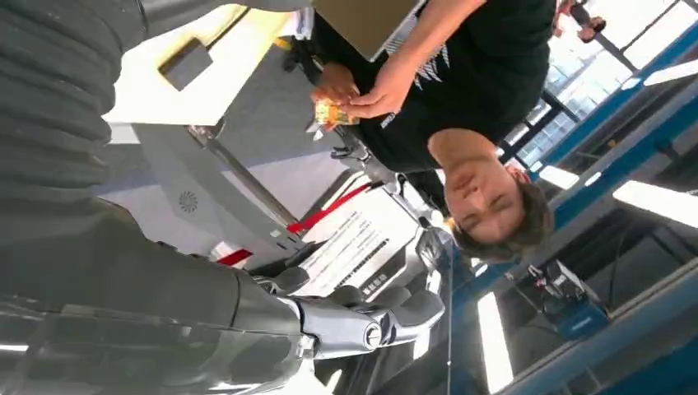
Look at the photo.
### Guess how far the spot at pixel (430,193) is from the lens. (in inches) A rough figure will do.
80 in.

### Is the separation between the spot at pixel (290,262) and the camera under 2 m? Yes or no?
Yes.

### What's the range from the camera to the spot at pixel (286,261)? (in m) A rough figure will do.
1.39 m.

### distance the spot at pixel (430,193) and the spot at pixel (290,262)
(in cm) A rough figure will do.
98 cm.

